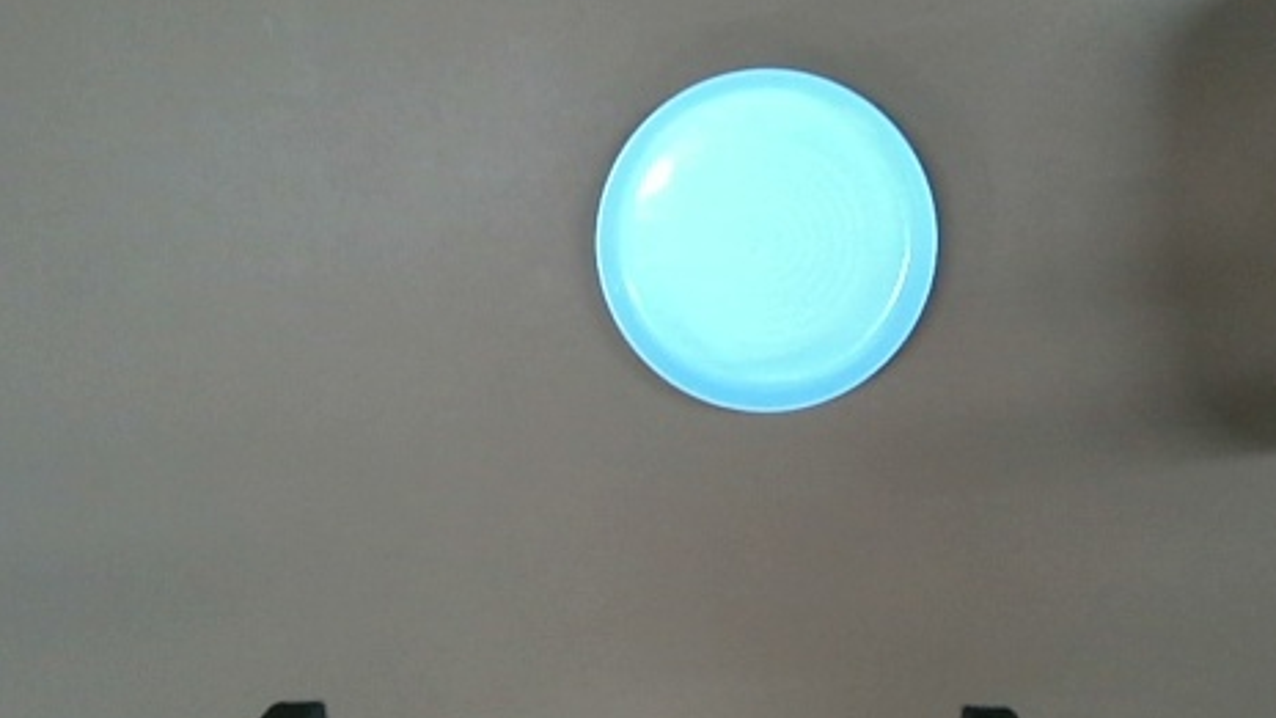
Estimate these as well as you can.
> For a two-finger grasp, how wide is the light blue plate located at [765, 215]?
About 18.6 centimetres.
